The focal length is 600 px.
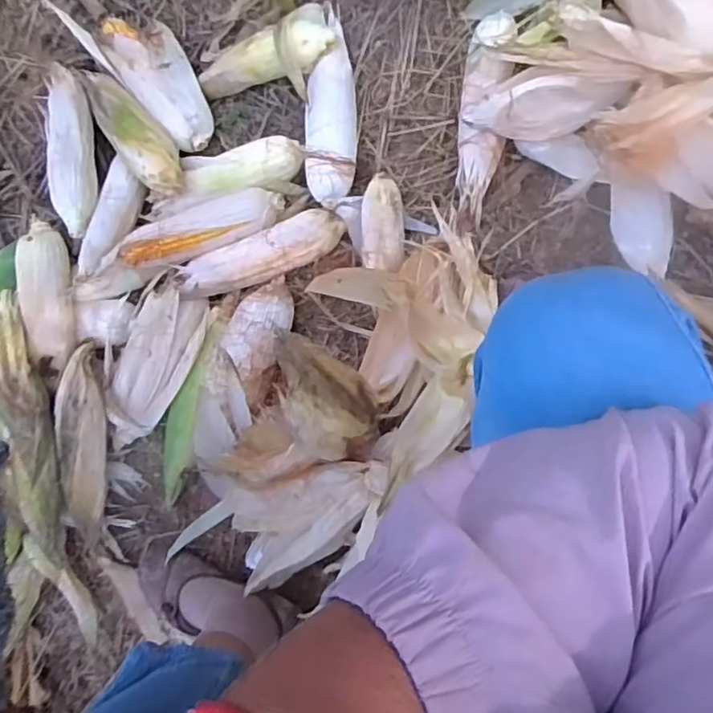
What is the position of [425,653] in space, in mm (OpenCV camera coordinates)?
(18, 79, 160)

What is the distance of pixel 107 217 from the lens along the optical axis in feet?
2.683

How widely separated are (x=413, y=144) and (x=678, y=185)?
329mm

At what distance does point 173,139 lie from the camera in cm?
81.2

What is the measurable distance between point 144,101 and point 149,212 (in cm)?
15.2

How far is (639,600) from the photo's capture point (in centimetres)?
18.5

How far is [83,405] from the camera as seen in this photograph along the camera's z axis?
80.3cm

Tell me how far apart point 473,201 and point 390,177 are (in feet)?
0.378

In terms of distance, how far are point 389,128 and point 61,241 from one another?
472mm

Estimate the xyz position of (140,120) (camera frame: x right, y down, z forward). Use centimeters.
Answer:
(-28.6, -31.2, 79.8)

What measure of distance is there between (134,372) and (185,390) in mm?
77

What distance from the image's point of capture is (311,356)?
0.642m

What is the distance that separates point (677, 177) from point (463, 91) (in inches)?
10.92

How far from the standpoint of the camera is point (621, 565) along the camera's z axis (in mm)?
183

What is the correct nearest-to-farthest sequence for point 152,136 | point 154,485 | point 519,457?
point 519,457 < point 152,136 < point 154,485

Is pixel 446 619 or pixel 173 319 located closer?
pixel 446 619

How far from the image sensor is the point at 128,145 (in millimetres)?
798

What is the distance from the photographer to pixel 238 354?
789 mm

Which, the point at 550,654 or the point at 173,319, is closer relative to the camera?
the point at 550,654

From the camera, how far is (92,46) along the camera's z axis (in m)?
0.869

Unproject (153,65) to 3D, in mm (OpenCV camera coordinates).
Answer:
(-279, -401, 829)

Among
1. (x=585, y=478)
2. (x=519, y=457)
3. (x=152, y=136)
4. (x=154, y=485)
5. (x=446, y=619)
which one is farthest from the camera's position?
(x=154, y=485)

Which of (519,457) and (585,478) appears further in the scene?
(519,457)
